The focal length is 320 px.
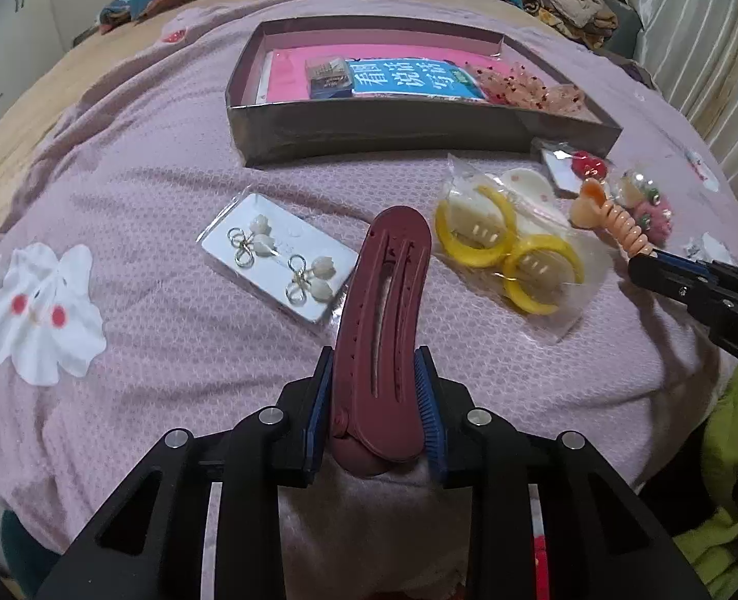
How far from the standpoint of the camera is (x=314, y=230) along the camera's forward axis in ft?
0.469

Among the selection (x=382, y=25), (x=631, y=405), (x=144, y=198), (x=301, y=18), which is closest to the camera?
(x=631, y=405)

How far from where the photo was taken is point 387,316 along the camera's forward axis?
11.9 cm

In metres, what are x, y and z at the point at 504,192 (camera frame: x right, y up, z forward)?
(0.066, 0.052, 0.139)

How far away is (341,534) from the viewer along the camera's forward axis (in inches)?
3.69

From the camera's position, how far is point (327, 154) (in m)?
0.169

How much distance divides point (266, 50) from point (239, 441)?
363 millimetres

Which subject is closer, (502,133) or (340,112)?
(340,112)

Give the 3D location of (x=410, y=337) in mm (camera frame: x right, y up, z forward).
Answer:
(16, -14, 118)

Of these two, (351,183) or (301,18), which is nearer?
(351,183)

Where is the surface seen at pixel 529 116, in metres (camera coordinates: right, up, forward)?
(0.104, 0.117, 0.160)

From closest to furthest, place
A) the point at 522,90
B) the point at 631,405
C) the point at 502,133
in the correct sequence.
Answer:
the point at 631,405 → the point at 502,133 → the point at 522,90

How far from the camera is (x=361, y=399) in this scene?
97mm

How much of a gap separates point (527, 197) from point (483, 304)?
0.061 meters

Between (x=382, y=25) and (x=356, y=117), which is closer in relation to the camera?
(x=356, y=117)

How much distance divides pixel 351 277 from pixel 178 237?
0.298 ft

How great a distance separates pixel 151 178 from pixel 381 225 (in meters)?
0.143

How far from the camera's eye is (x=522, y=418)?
0.112 meters

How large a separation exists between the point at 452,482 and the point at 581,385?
3.64 inches

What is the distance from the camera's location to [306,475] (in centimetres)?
6.7

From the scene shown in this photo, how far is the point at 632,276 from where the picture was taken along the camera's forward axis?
13.6 cm

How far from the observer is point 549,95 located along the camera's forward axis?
0.637 ft

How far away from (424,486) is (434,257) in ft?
0.325
